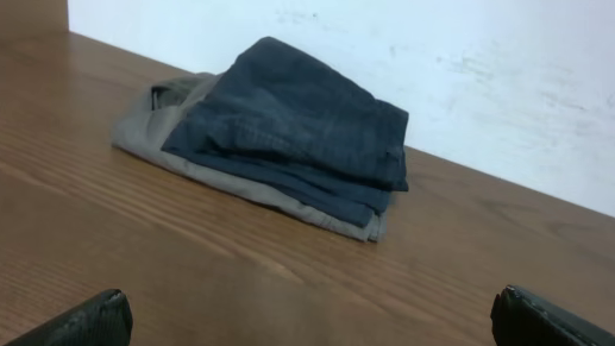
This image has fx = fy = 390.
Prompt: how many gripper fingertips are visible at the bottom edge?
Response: Two

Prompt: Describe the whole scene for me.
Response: A dark blue folded cloth lies on top of a grey one on a brown wooden surface. Behind them is a plain white area, likely a wall. Black gripper tips poke in at the two bottom corners.

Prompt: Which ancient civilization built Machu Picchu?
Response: The Inca

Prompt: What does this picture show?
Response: It shows a dark blue cloth and a grey cloth stacked on a brown wood surface, seen from a gripper camera.

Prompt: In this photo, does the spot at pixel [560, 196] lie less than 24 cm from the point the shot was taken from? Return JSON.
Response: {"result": false}

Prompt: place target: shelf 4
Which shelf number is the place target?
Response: Shelf 4

